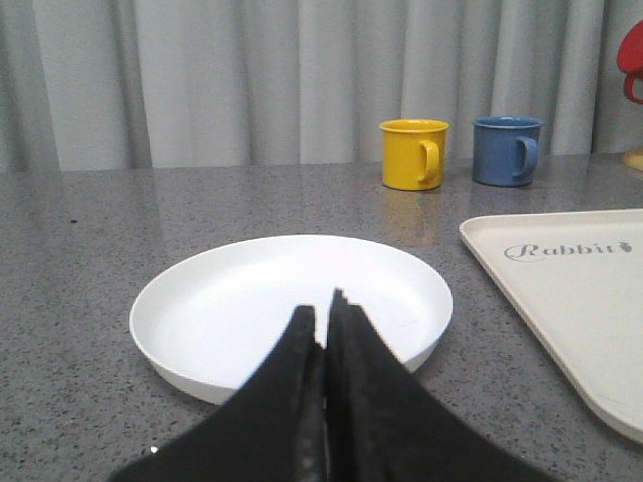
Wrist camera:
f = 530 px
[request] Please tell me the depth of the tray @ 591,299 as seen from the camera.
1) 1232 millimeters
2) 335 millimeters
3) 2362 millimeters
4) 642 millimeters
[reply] 2
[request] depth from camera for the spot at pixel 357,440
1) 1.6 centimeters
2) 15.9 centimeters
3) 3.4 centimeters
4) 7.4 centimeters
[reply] 4
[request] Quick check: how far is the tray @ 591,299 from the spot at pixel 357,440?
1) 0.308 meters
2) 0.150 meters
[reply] 1
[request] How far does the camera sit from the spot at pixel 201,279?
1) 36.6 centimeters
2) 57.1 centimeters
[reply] 1
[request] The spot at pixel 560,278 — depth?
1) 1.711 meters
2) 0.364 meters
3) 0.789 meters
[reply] 2
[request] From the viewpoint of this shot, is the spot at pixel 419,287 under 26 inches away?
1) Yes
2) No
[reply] 1
